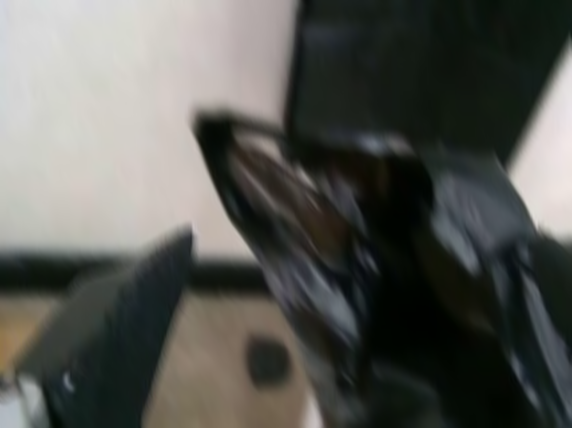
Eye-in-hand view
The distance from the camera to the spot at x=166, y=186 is 19.6 inches.
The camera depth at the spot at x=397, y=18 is 16.8 inches.
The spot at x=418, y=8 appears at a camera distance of 17.1 inches.
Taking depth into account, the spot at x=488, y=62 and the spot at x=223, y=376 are 16.1 inches apart.
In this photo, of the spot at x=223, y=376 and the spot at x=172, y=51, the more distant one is the spot at x=223, y=376.
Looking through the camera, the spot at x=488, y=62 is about 17.7 inches away.
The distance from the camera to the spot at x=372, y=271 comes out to 8.5 inches.
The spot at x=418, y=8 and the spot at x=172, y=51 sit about 9.6 inches from each other.
